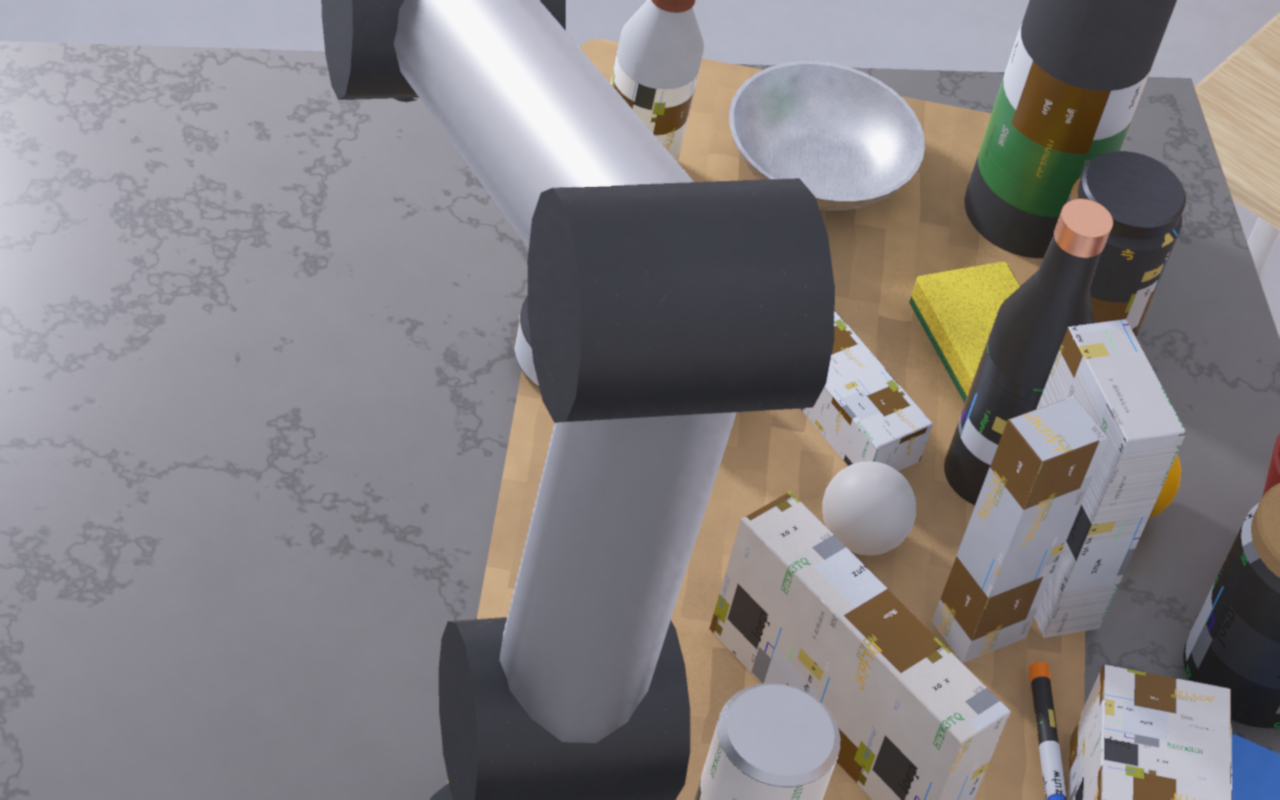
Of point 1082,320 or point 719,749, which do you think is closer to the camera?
point 719,749

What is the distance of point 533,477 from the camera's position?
1.880 meters

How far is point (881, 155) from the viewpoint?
2.101 metres

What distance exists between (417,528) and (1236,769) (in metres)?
0.500

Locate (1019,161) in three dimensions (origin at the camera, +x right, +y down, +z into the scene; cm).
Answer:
(24.8, -15.6, 201.9)

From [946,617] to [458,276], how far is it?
0.392 metres

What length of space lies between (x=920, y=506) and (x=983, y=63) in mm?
1694

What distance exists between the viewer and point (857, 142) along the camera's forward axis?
6.930 feet

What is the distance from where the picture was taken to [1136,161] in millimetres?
1960

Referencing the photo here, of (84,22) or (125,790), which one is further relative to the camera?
(84,22)

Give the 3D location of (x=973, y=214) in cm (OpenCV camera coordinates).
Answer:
(22.4, -12.5, 208.0)

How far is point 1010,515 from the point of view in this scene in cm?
174.2

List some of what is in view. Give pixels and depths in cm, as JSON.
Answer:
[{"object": "box", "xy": [1119, 474], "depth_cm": 174.6}, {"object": "bottle", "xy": [1027, 343], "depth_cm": 181.5}]

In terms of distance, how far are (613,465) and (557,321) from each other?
8.4 cm

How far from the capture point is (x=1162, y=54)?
3.592 meters

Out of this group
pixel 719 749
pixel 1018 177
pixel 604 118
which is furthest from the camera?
pixel 1018 177

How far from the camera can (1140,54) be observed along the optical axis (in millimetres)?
1944

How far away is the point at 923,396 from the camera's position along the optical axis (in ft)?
6.479
